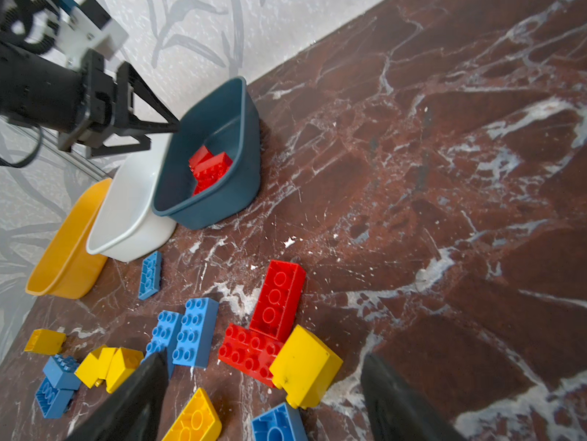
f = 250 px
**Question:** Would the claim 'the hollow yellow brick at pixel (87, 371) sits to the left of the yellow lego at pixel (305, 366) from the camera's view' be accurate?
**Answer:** yes

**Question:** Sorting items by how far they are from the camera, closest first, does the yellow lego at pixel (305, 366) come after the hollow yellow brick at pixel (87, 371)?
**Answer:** no

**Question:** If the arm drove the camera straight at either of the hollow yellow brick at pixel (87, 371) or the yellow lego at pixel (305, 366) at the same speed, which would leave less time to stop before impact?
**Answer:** the yellow lego

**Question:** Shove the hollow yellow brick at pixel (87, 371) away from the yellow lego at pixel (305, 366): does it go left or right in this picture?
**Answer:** left

